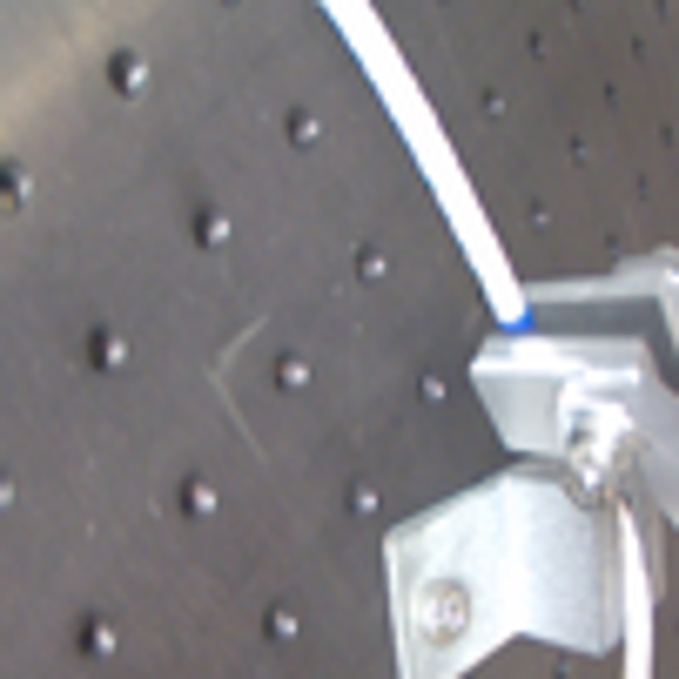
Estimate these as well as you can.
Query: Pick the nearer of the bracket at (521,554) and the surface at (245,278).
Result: The surface at (245,278)
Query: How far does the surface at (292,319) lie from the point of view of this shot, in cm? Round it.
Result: 13 centimetres
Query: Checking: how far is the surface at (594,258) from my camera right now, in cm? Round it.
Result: 18 centimetres
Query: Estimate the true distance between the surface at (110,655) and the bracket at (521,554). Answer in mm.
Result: 91 millimetres
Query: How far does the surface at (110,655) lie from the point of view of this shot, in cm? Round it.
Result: 11 centimetres
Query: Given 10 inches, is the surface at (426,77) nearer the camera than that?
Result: Yes
